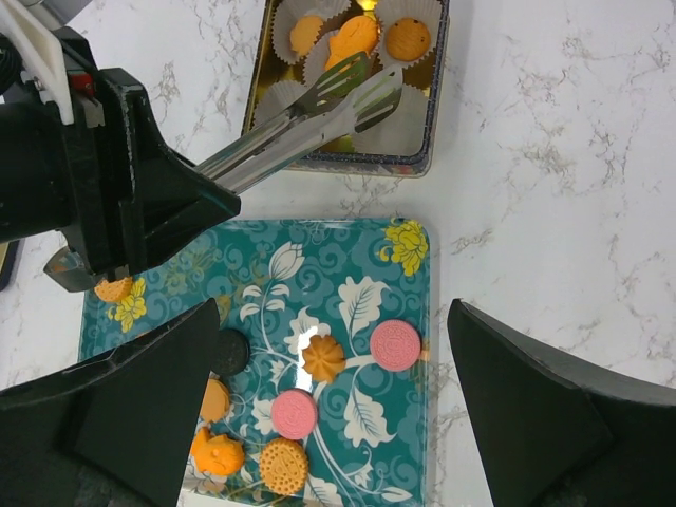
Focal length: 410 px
<question>If the orange cookie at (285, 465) switched sides relative to the gripper, would it end up on the camera's right?</question>
<answer>yes</answer>
<question>Would a sideways shift to the camera's right take the gripper away from or toward the orange cookie?</question>
<answer>away from</answer>
<question>Scanning this photo from top to bottom, which do you reach first, the white paper cup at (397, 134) or the orange cookie?</question>
<answer>the white paper cup</answer>
